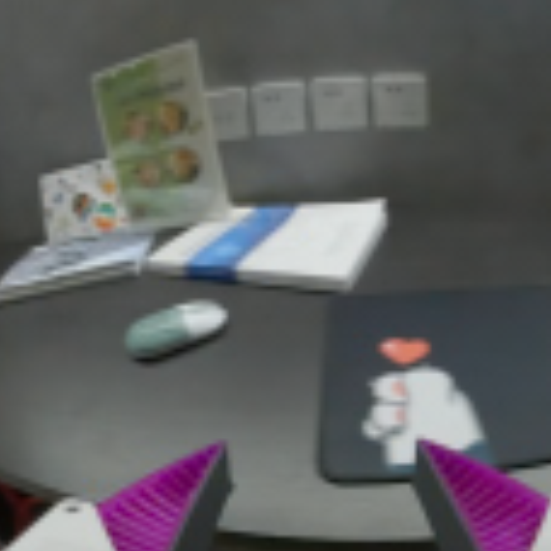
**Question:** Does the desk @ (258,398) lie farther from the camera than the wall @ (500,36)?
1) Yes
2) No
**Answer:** 2)

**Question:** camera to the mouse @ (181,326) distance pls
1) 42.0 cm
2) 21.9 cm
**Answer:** 1)

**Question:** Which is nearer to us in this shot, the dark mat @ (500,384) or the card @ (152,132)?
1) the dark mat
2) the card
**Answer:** 1)

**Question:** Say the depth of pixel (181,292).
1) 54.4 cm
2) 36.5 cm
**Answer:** 1)

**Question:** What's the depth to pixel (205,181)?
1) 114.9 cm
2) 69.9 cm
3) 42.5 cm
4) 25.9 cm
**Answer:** 2)

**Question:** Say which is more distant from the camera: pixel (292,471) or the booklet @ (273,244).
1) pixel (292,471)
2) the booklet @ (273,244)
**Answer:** 2)

